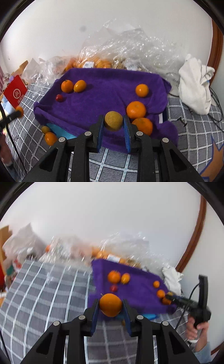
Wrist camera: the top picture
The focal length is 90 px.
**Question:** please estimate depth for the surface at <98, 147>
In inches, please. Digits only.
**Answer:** 2.6

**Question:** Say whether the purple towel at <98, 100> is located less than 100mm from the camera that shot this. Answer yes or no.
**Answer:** no

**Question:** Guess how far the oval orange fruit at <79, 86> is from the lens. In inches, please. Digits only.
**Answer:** 9.3

